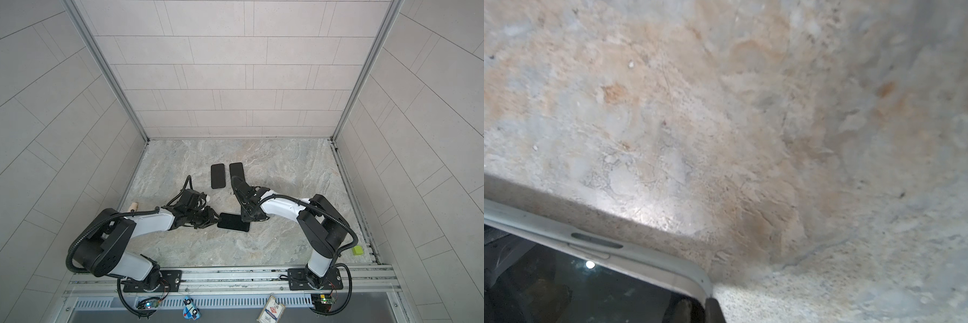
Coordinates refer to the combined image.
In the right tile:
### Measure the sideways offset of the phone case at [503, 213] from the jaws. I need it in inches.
Around 3.0 inches left.

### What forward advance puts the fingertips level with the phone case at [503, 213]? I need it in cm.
The phone case at [503, 213]: 2.5 centimetres.

